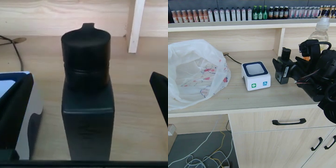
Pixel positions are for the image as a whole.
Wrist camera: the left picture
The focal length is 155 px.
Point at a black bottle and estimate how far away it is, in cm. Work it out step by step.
Pixel: (86, 93)
Opposite edges: (62, 91), (112, 91)
Size in pixels = 112 - 62 = 50 px
Real size ~ 3.4 cm
Depth = focal length * real size / size in pixels = 155 * 3.4 / 50 = 10.5 cm
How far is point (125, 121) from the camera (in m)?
0.213
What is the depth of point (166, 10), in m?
0.358
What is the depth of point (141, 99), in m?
0.242
